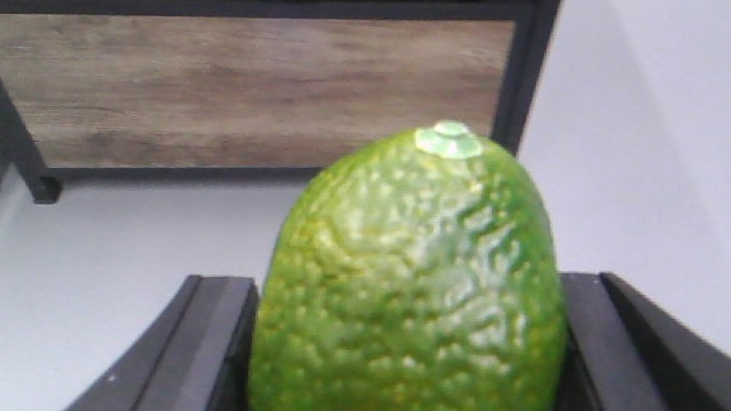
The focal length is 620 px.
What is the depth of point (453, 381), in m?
0.097
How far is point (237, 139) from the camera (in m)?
1.304
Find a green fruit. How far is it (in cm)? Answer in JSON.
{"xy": [409, 334], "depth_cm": 9.7}
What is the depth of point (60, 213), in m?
1.429
